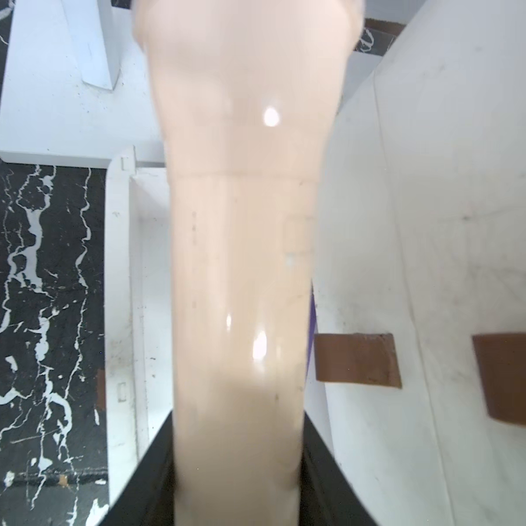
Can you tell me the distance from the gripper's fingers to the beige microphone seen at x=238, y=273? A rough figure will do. 6 centimeters.
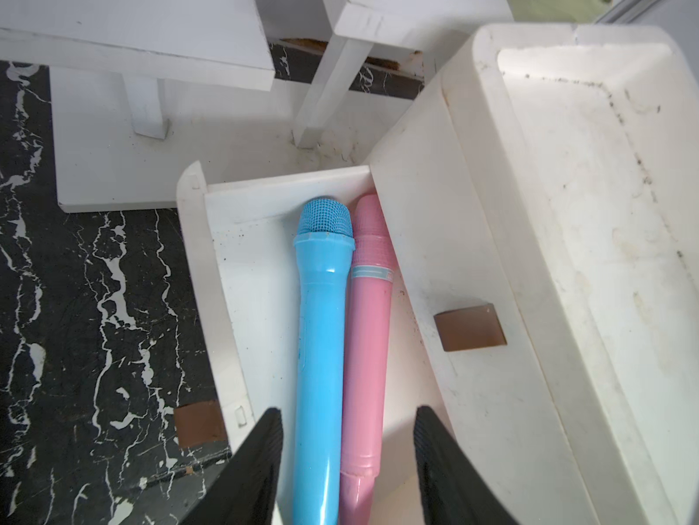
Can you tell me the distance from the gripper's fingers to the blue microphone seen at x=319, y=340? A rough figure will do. 12 centimeters.
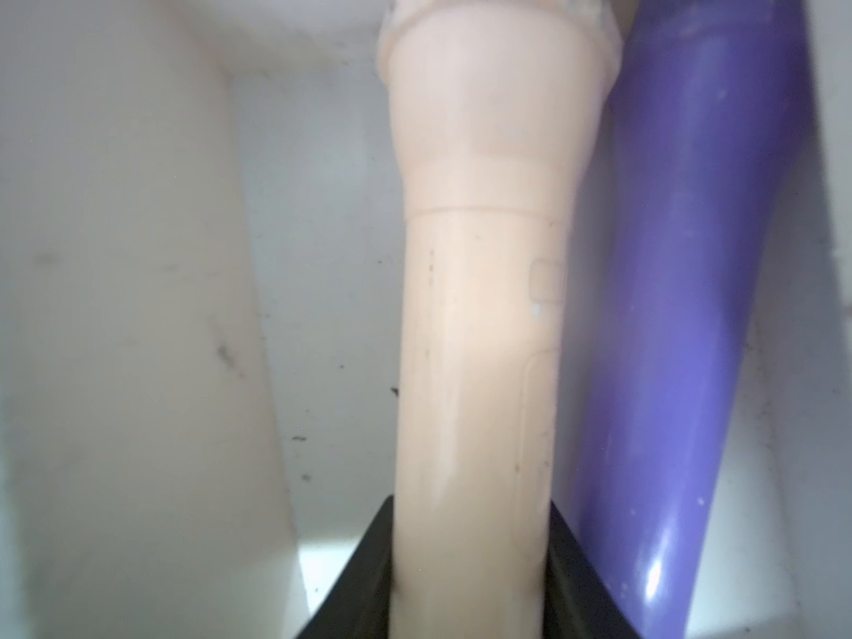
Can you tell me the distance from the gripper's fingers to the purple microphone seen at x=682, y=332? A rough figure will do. 7 centimeters.
